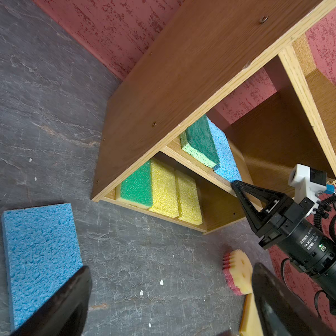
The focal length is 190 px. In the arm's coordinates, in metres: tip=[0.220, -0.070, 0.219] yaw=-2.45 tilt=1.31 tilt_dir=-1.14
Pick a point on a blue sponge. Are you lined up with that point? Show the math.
Blue sponge: pixel (39, 256)
Spot straight below the gripper: (29, 319)
Gap right in the picture ≈ -0.017 m, ignoring height (the point only appears right of the landing spot because of the viewpoint)
Gap up in the picture ≈ 0.056 m
Picture right, in the arm's axes = (cos(yaw), sin(yaw)) = (cos(-2.45), sin(-2.45)) = (-0.770, -0.638)
Picture up, in the arm's axes = (-sin(yaw), cos(yaw)) = (0.638, -0.770)
Move = gap right * picture right + gap up * picture up = -0.017 * (-0.770, -0.638) + 0.056 * (0.638, -0.770) = (0.049, -0.032) m
Goal = tip + move = (0.220, -0.070) + (0.049, -0.032) = (0.269, -0.102) m
Length of the move = sqrt(0.049^2 + (-0.032)^2) = 0.059 m
Lined up (within 0.02 m)? 0.059 >= 0.02, so no
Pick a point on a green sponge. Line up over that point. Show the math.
Green sponge: pixel (138, 185)
Spot straight below the gripper: (29, 319)
Gap right in the picture ≈ 0.088 m
Gap up in the picture ≈ 0.194 m
Picture right, in the arm's axes = (cos(yaw), sin(yaw)) = (cos(-2.45), sin(-2.45)) = (-0.770, -0.638)
Picture up, in the arm's axes = (-sin(yaw), cos(yaw)) = (0.638, -0.770)
Move = gap right * picture right + gap up * picture up = 0.088 * (-0.770, -0.638) + 0.194 * (0.638, -0.770) = (0.056, -0.206) m
Goal = tip + move = (0.220, -0.070) + (0.056, -0.206) = (0.276, -0.276) m
Length of the move = sqrt(0.056^2 + (-0.206)^2) = 0.213 m
Already lined up (within 0.02 m)? 0.213 >= 0.02, so no
